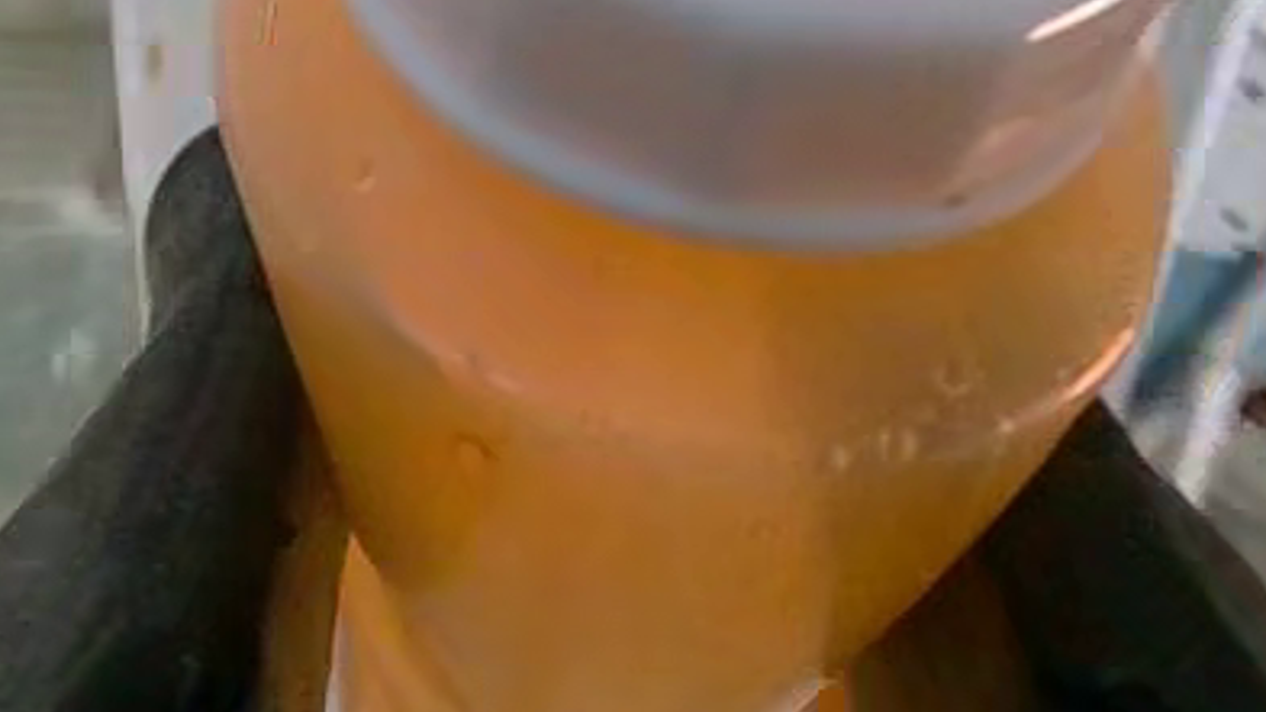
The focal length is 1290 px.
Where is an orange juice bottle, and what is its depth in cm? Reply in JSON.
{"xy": [687, 88], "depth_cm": 5.5}
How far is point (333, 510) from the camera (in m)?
0.072
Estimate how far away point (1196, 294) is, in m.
0.642
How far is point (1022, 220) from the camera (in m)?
0.062
